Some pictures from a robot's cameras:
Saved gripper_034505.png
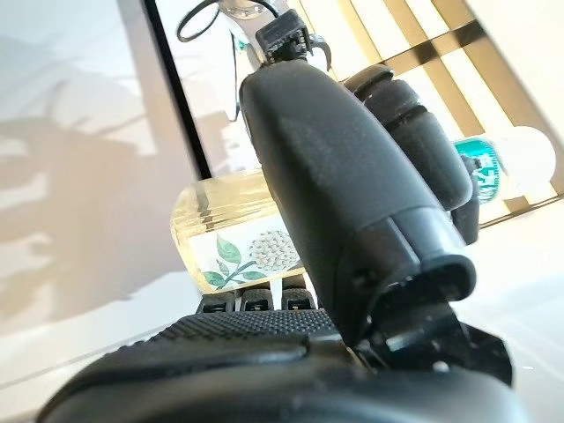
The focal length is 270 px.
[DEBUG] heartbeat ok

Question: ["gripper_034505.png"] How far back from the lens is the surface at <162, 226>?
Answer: 34.7 centimeters

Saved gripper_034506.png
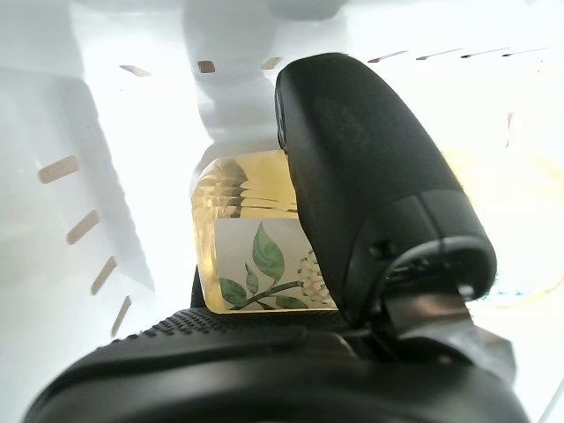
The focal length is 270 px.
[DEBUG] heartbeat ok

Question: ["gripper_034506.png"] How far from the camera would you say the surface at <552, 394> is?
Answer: 22.6 centimeters

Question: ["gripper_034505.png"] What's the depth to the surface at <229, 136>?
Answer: 32.0 centimeters

